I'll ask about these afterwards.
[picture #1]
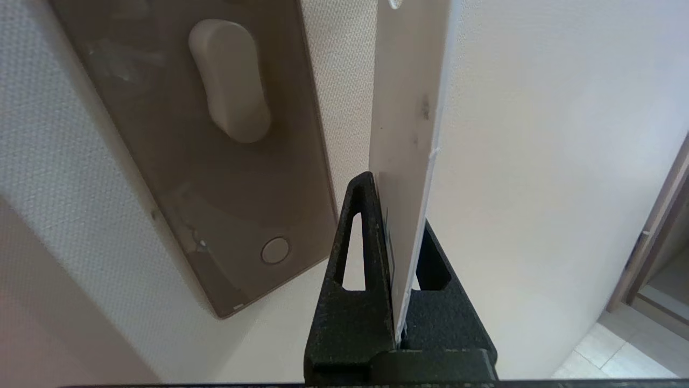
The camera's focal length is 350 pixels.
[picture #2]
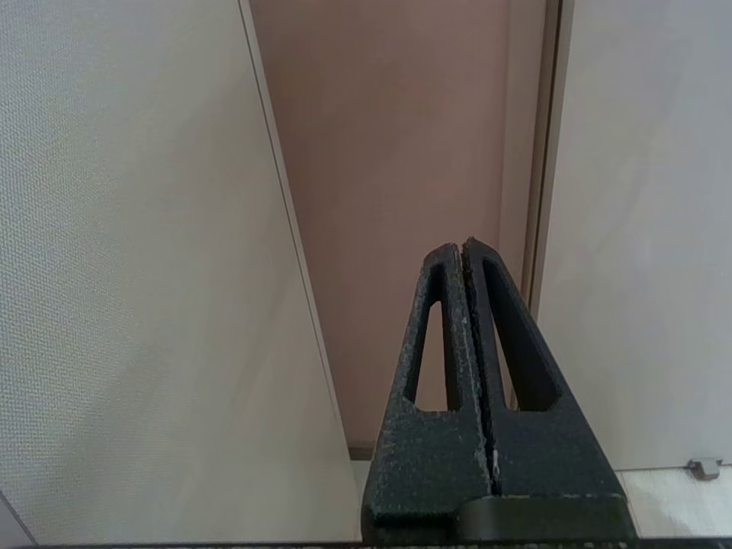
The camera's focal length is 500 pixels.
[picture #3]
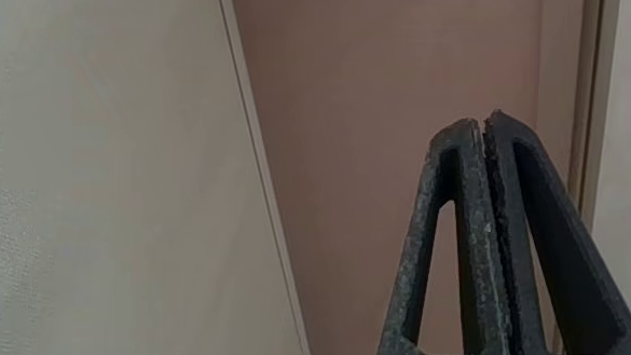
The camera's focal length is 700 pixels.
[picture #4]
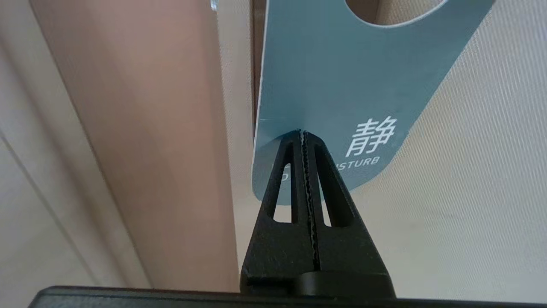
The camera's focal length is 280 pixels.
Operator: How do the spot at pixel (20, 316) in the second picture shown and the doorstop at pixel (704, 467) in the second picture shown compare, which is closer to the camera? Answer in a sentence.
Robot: Of the two, the spot at pixel (20, 316) in the second picture shown and the doorstop at pixel (704, 467) in the second picture shown, the one nearest the camera is the spot at pixel (20, 316) in the second picture shown.
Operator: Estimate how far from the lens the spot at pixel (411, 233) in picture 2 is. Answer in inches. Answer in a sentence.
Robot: Along the camera's viewing axis, the spot at pixel (411, 233) in picture 2 is 26.0 in out.
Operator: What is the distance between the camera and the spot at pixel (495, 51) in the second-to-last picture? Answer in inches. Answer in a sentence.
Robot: The z-distance from the camera to the spot at pixel (495, 51) in the second-to-last picture is 24.0 in.
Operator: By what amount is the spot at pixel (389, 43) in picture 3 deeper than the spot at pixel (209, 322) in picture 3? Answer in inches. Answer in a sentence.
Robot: The spot at pixel (389, 43) in picture 3 is more remote from the camera than the spot at pixel (209, 322) in picture 3 by 6.2 in.
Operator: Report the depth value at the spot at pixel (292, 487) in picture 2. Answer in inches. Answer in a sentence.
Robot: The spot at pixel (292, 487) in picture 2 appears at a camera distance of 20.1 in.
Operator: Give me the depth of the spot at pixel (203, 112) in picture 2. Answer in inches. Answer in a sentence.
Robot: The estimated depth of the spot at pixel (203, 112) in picture 2 from the camera is 14.4 in.
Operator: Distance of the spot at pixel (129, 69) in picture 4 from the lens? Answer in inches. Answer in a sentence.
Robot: Relative to the camera, the spot at pixel (129, 69) in picture 4 sits at a depth of 12.8 in.
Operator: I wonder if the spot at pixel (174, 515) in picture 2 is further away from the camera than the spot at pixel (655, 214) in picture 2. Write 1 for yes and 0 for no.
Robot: 0
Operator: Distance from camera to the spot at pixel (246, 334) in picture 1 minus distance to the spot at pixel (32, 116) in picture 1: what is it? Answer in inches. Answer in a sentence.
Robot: The distance from the camera to the spot at pixel (246, 334) in picture 1 minus the distance to the spot at pixel (32, 116) in picture 1 comes out to 5.7 in.
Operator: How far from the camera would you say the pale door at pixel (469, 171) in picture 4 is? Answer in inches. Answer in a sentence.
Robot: The distance between the lens and the pale door at pixel (469, 171) in picture 4 is 6.1 in.
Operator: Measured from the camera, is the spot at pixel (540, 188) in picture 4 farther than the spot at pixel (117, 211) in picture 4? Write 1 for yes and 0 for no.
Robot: 0
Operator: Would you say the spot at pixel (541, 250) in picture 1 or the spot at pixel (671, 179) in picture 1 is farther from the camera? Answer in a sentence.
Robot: Of the spot at pixel (541, 250) in picture 1 and the spot at pixel (671, 179) in picture 1, the more distant from the viewpoint is the spot at pixel (671, 179) in picture 1.
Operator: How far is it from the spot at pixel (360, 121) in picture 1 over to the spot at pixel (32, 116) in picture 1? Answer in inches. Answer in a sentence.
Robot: Going straight from the spot at pixel (360, 121) in picture 1 to the spot at pixel (32, 116) in picture 1 covers 7.0 in.
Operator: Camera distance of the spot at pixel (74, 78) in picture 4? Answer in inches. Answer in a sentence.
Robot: The camera is separated from the spot at pixel (74, 78) in picture 4 by 15.0 in.
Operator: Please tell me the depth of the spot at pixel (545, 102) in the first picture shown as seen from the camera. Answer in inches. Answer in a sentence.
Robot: Relative to the camera, the spot at pixel (545, 102) in the first picture shown sits at a depth of 14.4 in.
